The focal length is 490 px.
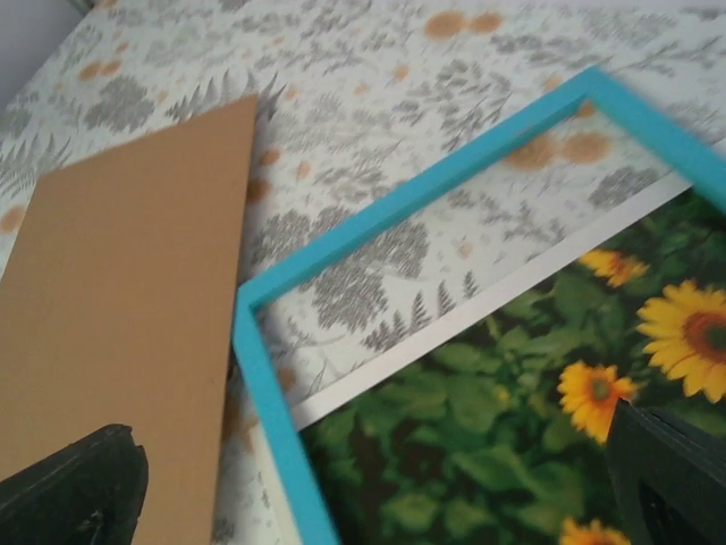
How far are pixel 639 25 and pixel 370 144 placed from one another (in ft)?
0.777

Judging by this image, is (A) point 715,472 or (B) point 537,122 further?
(B) point 537,122

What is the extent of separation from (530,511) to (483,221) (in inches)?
7.53

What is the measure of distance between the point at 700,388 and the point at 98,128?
0.649m

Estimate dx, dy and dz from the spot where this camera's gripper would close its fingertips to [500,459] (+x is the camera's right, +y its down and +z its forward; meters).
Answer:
(0.077, 0.073, 0.184)

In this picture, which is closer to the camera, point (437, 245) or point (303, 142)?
point (437, 245)

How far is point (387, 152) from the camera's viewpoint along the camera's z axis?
417mm

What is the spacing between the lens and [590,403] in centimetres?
27.7

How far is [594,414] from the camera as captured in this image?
27.3 centimetres

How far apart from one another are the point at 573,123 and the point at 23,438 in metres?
0.511

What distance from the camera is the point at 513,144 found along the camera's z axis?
368 mm

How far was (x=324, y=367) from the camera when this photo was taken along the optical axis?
34.5cm

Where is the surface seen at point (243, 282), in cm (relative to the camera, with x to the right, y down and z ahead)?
(-9.9, 0.8, 40.4)

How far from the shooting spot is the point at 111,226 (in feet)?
1.615

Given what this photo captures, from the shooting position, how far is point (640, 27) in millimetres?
388

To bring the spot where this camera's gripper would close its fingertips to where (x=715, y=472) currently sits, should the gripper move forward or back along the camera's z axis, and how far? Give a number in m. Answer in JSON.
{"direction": "back", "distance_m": 0.028}

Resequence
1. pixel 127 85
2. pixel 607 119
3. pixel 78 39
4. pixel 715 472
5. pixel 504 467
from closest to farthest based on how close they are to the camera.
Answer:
1. pixel 715 472
2. pixel 504 467
3. pixel 607 119
4. pixel 127 85
5. pixel 78 39

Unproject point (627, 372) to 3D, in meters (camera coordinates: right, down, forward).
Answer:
(0.153, 0.058, 0.277)

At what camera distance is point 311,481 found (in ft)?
0.952

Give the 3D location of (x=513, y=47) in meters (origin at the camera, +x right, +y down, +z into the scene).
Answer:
(0.132, -0.197, 0.425)

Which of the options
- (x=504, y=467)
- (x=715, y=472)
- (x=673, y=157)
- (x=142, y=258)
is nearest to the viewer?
(x=715, y=472)

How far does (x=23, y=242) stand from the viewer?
1.740ft

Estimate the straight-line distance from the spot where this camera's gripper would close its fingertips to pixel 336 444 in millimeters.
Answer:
234

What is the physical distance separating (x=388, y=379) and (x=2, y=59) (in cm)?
79.1

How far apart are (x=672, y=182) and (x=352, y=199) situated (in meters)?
0.231

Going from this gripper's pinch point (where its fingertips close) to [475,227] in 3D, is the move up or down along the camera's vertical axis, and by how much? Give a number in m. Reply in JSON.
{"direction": "up", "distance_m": 0.067}

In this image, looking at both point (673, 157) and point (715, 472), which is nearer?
point (715, 472)
